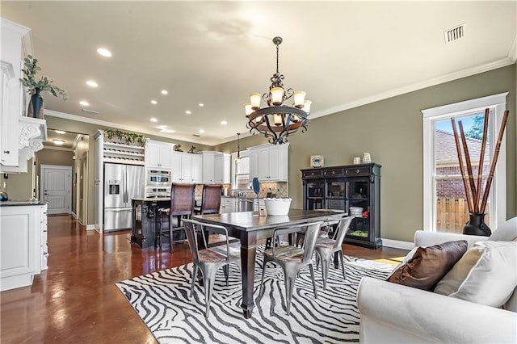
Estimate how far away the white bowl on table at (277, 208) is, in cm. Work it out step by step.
Opposite edges: (263, 200), (291, 200)
Actual size ~ 35.6 cm
Apparent size = 291 - 263 = 28 px
Focal length ~ 230 px
Depth = focal length * actual size / apparent size = 230 * 35.6 / 28 = 292.4 cm
